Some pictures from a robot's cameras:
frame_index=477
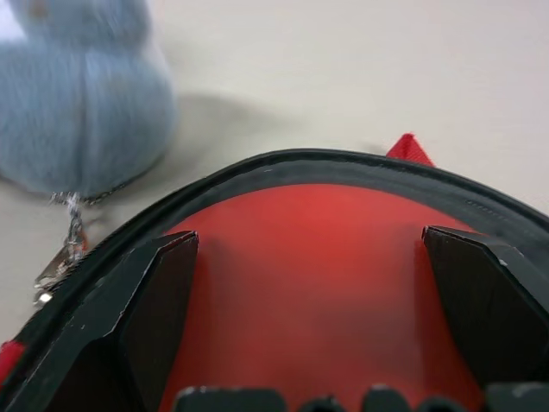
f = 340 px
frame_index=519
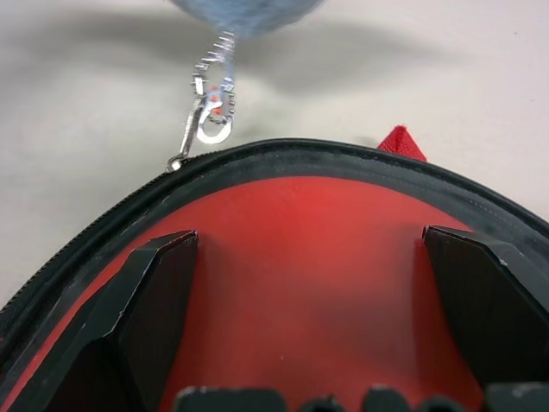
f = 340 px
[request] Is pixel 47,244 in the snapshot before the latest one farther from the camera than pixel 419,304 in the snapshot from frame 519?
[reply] yes
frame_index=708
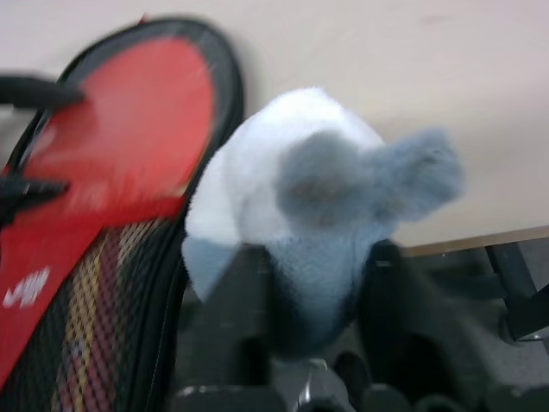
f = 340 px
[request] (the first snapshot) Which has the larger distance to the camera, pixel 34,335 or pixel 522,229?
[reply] pixel 522,229
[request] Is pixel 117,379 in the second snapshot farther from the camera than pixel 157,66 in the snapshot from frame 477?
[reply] no
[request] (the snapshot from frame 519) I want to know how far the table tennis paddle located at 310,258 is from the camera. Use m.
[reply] 0.100 m
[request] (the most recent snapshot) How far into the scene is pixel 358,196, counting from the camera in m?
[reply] 0.071 m
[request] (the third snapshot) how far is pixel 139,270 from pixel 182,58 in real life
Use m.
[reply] 0.135 m
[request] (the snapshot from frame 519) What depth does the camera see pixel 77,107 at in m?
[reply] 0.159 m
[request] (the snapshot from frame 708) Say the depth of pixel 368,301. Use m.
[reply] 0.072 m
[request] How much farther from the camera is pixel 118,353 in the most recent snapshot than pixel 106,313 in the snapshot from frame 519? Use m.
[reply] 0.073 m
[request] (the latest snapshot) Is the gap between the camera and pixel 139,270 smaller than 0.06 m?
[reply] no
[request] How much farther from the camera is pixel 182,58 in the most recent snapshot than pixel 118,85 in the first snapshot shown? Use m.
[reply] 0.102 m
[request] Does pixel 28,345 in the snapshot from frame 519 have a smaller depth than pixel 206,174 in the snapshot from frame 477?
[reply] yes
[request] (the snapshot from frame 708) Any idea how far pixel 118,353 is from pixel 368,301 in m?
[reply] 0.109 m
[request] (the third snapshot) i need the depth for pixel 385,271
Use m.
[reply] 0.068 m
